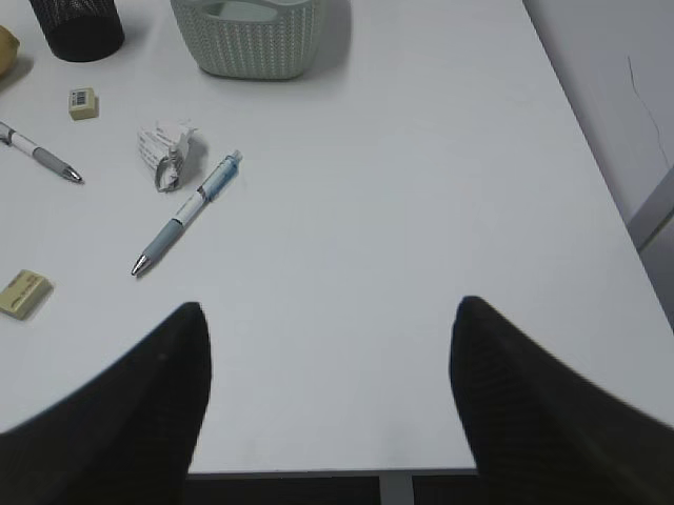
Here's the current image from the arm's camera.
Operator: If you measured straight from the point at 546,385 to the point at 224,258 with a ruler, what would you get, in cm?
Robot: The point at 224,258 lies at a distance from the point at 546,385 of about 34.2 cm.
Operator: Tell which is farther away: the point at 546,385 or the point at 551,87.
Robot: Comparing the point at 546,385 with the point at 551,87, the object at greater depth is the point at 551,87.
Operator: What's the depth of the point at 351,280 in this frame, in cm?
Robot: The camera's distance to the point at 351,280 comes out to 39.3 cm.
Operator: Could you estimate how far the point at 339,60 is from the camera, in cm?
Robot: The depth of the point at 339,60 is 55.9 cm.
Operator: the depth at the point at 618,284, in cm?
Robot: The camera depth at the point at 618,284 is 39.8 cm.
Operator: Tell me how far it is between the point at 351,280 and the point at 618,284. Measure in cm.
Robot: From the point at 351,280 to the point at 618,284 it is 20.5 cm.
